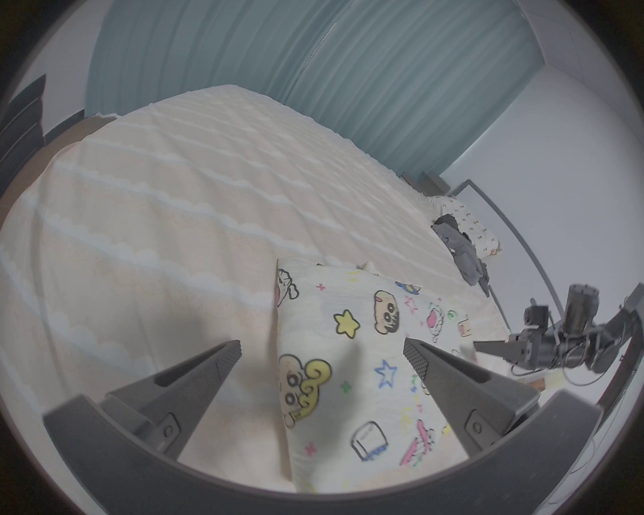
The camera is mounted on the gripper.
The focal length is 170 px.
Measure how far the spot at pixel column 436, row 339 and the spot at pixel column 355, row 243 are from each other.
a. 7 in
b. 4 in
a. 7 in

Find the depth of the spot at pixel column 436, row 339.
a. 14 in
b. 7 in
b. 7 in

How far does the spot at pixel column 338, row 309 lie from the point of view of this shot?
a. 5 in
b. 2 in
c. 1 in
a. 5 in

Depth estimate for the spot at pixel column 340, row 368, please.
a. 4 in
b. 3 in
c. 7 in
d. 11 in
a. 4 in

What's the camera depth reading for the spot at pixel column 443, row 151?
a. 90 in
b. 20 in
c. 54 in
d. 33 in
c. 54 in

